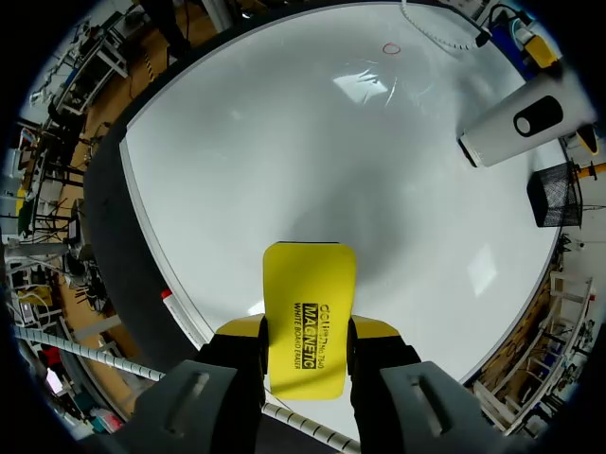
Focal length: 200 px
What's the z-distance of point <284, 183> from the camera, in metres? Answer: Around 0.164 m
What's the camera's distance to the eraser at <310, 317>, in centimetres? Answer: Around 9.4 cm
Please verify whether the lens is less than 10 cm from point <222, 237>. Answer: No
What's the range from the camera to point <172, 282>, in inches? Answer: Around 6.5 in
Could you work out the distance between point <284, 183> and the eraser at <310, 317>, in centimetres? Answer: Around 11.1 cm
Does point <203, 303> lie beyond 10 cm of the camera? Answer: Yes
